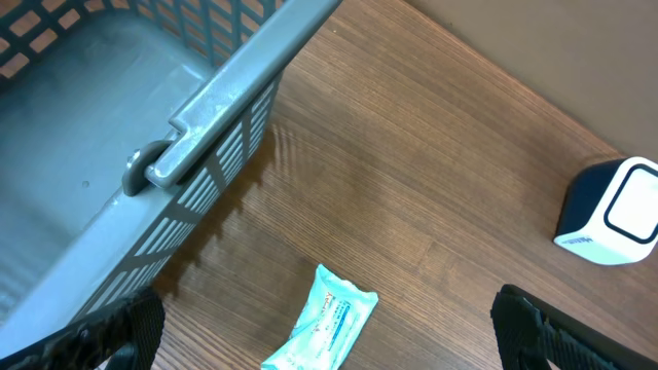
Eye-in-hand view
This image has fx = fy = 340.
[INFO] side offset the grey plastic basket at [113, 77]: Left by 9.2 in
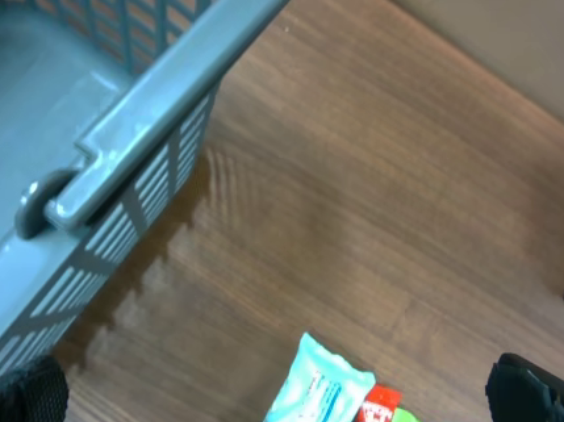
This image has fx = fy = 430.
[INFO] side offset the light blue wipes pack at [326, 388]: Right by 1.6 in
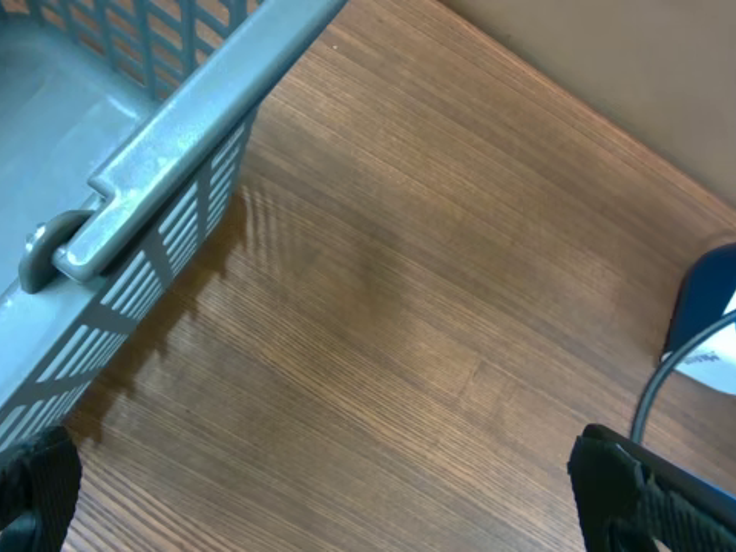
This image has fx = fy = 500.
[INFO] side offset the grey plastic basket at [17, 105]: Left by 9.0 in
